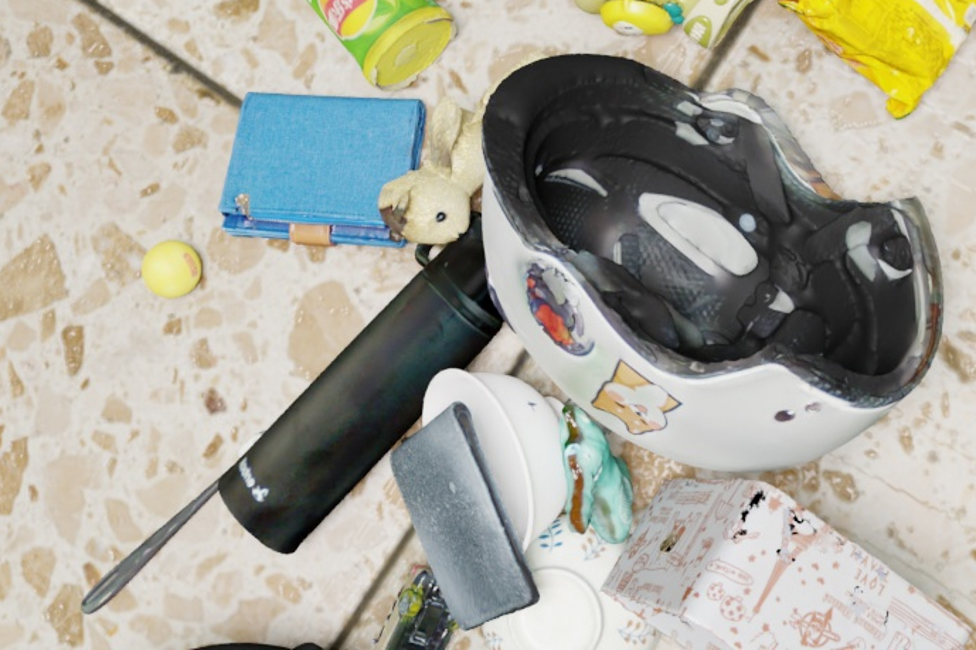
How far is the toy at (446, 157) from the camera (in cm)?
83.4
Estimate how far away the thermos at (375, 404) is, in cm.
84.4
